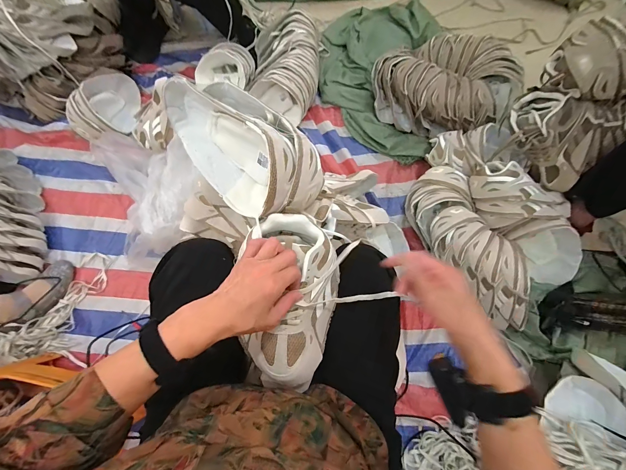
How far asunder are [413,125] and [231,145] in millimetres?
718

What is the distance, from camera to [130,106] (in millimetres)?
1017

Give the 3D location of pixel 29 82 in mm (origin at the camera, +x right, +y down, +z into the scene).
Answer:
(-924, -497, 888)

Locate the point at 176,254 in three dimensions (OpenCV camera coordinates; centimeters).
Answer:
(-22.9, 3.3, 45.8)

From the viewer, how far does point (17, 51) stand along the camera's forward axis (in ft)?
2.718

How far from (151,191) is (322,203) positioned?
515mm

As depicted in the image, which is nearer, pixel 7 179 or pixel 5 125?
pixel 7 179

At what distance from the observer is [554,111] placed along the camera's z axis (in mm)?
628

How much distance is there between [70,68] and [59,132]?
0.233 m

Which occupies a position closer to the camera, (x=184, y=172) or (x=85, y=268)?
(x=184, y=172)

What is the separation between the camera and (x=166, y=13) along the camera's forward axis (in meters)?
1.128

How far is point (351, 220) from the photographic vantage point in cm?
59.6

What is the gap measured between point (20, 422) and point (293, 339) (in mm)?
267

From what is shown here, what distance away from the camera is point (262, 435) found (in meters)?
0.275

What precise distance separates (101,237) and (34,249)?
17.9cm

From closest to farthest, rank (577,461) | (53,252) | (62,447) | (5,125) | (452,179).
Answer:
(62,447), (577,461), (452,179), (53,252), (5,125)

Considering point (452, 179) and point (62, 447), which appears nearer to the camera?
point (62, 447)

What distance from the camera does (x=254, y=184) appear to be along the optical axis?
46.3 centimetres

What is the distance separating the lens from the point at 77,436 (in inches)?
9.51

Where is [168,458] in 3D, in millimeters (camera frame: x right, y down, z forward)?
(-108, 167, 204)

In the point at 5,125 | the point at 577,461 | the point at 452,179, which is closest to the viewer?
the point at 577,461

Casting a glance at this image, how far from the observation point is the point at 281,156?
0.357 metres

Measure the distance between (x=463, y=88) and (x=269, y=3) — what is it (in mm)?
931
